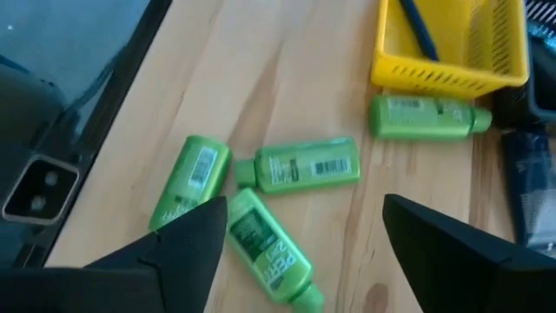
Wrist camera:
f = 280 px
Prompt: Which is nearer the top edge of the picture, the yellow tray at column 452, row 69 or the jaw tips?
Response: the yellow tray at column 452, row 69

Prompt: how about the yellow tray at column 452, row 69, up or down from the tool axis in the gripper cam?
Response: up

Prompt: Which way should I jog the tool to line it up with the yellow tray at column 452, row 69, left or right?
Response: right

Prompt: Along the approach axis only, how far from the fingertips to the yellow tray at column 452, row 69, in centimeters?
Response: 12.1

